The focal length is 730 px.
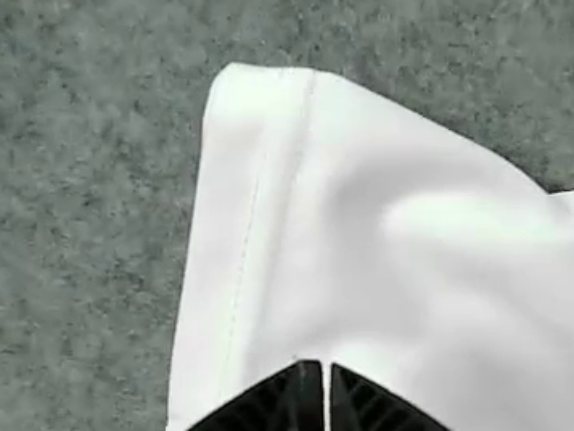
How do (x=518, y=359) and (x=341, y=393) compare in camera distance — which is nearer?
(x=341, y=393)

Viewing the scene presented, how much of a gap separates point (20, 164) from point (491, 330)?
0.122 meters

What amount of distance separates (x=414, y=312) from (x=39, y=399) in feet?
0.312

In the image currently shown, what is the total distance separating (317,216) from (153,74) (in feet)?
0.183

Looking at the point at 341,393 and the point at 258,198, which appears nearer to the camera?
the point at 341,393

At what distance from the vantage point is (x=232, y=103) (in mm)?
176

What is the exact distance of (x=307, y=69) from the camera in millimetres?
172

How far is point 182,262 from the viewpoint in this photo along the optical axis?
18.1 centimetres

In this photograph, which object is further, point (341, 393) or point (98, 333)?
point (98, 333)

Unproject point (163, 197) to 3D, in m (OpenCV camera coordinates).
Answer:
(-0.030, -0.004, 0.183)

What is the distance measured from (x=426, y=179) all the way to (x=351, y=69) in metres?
0.033

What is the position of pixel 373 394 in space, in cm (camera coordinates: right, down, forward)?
(1.4, 2.9, 11.4)

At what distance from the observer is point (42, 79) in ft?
0.624

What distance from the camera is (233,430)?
0.109 m

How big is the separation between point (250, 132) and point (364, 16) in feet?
0.129

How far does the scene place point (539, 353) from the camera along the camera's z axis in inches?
6.43

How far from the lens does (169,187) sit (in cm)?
18.3

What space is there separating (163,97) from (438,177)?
70mm

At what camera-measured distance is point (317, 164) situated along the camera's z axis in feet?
0.551

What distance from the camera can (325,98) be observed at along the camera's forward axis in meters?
0.170

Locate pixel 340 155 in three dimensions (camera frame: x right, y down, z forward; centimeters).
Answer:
(1.2, -1.4, 16.7)
